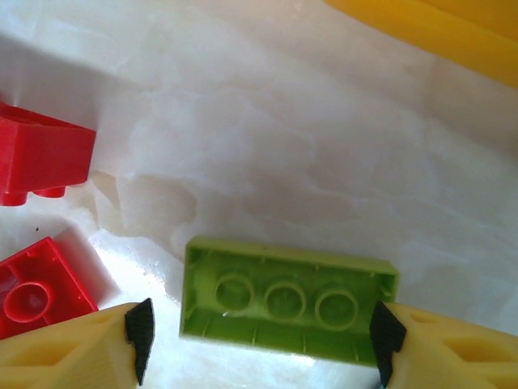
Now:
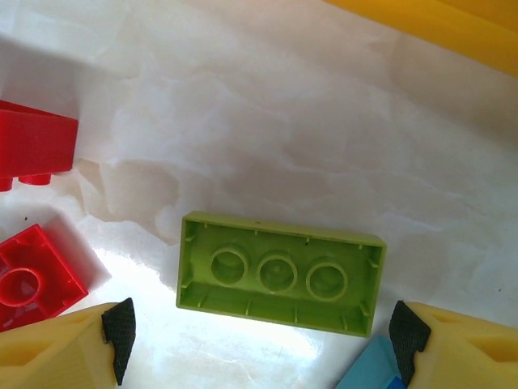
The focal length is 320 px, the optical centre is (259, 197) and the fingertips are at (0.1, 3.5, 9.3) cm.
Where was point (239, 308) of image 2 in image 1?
[246, 335]
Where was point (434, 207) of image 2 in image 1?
[463, 238]
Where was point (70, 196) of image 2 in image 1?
[83, 208]
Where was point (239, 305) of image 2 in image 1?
[246, 333]
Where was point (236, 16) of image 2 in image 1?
[266, 32]
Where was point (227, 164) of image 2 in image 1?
[248, 184]
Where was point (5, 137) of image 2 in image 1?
[22, 151]
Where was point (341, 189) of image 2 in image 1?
[365, 214]
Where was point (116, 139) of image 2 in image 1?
[135, 153]
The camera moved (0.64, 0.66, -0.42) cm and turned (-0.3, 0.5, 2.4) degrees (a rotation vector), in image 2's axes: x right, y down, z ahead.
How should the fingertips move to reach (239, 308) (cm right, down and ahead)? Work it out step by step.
Same point in image 1: (246, 335)
Lens distortion: small
With the camera's turn undone = (246, 335) rotated by (0.3, -0.5, -2.4) degrees = (249, 334)
Shift in y = 334 − 308 = 26 px
Pixels from centre = 334 − 197 = 137 px
Depth = (focal length × move down − pixels from centre × move ahead) ÷ shift = (320 × 0.66 − 137 × (-0.42)) ÷ 26 = (211.2 − (-57.54)) ÷ 26 = 268.74 ÷ 26 = 10.3 cm
Right of the camera = (x − centre x) × depth ÷ focal length = (239 − 259) × 10.3 ÷ 320 = -0.6 cm
Down from the camera = (y − centre y) × depth ÷ focal length = (308 − 197) × 10.3 ÷ 320 = 3.6 cm
From the fingertips = (right, down, depth) − fingertips = (-0.6, 3.6, 10.3) − (0.1, 3.5, 9.3) = (-0.7, 0.1, 1.0) cm
Is that point where the fingertips would close? maybe
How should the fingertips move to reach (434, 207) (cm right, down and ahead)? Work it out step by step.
Same point in image 1: (463, 238)
Lens distortion: small
With the camera's turn undone = (463, 238) rotated by (0.3, -0.5, -2.4) degrees = (460, 228)
Shift in x = 460 − 434 = 26 px
Pixels from centre = 460 − 259 = 201 px
Depth = (focal length × move right − pixels from centre × move ahead) ÷ shift = (320 × 0.64 − 201 × (-0.42)) ÷ 26 = (204.8 − (-84.42)) ÷ 26 = 289.22 ÷ 26 = 11.1 cm
Right of the camera = (x − centre x) × depth ÷ focal length = (434 − 259) × 11.1 ÷ 320 = 6.1 cm
Down from the camera = (y − centre y) × depth ÷ focal length = (207 − 197) × 11.1 ÷ 320 = 0.3 cm
From the fingertips = (right, down, depth) − fingertips = (6.1, 0.3, 11.1) − (0.1, 3.5, 9.3) = (6.0, -3.2, 1.8) cm
Is that point where the fingertips would close? no
